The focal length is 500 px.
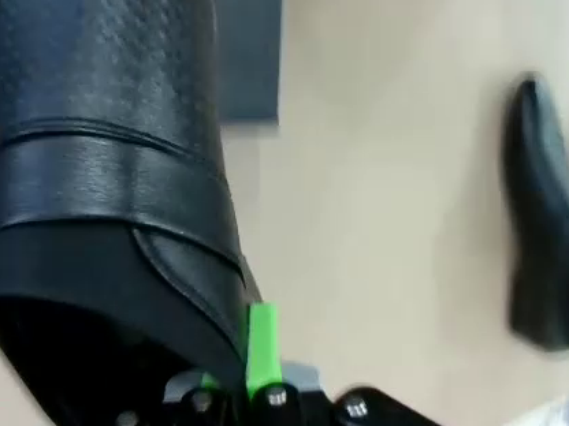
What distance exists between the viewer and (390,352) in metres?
0.430

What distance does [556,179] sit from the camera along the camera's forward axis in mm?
416

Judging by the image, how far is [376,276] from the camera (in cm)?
41.6

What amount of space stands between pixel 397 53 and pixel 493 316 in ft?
0.909

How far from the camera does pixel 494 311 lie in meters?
0.474

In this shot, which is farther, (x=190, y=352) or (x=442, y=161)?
(x=442, y=161)

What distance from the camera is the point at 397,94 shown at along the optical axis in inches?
16.03

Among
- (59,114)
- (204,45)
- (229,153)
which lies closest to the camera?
(59,114)

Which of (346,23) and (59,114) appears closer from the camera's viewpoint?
(59,114)

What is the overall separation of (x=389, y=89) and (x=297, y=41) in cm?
9.0

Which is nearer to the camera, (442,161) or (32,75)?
(32,75)

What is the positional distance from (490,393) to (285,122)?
0.367m

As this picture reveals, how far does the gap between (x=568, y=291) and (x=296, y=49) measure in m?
0.322

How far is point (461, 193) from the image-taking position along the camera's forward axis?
442 millimetres

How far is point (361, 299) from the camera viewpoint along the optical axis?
0.413 meters

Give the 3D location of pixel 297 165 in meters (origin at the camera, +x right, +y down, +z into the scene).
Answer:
(0.010, -0.036, 0.380)

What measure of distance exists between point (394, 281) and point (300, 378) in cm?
31.9

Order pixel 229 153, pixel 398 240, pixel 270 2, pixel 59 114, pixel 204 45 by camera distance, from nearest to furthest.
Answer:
pixel 59 114 < pixel 204 45 < pixel 270 2 < pixel 229 153 < pixel 398 240

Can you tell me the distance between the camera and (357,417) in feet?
0.324

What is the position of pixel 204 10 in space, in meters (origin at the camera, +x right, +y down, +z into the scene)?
(-0.021, -0.056, 0.128)

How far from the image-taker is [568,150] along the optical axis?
49.8 cm

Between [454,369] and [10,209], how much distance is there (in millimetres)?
461

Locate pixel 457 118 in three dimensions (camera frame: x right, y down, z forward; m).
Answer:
(0.160, -0.086, 0.433)
